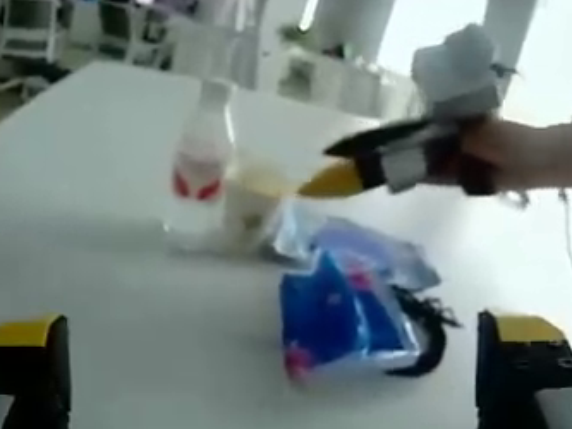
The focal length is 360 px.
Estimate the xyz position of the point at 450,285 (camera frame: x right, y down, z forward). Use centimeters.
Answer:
(22.7, 10.4, 46.3)

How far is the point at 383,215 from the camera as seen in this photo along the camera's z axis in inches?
23.62

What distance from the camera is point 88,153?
47.5 cm

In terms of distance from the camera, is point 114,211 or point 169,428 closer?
point 169,428

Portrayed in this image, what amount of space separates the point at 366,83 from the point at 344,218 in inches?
60.96

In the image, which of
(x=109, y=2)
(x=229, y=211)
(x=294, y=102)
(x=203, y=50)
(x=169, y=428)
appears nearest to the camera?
(x=169, y=428)

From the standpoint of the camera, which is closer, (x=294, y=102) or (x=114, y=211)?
(x=114, y=211)

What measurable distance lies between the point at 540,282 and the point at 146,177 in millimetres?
683

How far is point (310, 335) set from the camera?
0.994 ft

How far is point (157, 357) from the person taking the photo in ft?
0.823

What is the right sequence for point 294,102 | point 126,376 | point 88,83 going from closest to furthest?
point 126,376 → point 88,83 → point 294,102

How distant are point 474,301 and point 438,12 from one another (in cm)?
390.9

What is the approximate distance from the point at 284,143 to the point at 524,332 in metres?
0.714

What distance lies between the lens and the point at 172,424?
208 millimetres

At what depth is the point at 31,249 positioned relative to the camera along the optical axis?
11.25 inches

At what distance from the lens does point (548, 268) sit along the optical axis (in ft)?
1.970

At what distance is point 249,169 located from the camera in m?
0.410

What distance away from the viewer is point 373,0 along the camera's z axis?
4.390 metres

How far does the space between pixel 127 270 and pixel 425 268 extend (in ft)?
1.148

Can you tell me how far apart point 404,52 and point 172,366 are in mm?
4419

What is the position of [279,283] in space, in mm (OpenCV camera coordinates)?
(-6, 72, 374)

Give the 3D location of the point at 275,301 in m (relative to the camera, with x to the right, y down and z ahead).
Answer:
(-0.009, 0.085, 0.351)

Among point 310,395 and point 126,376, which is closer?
point 126,376
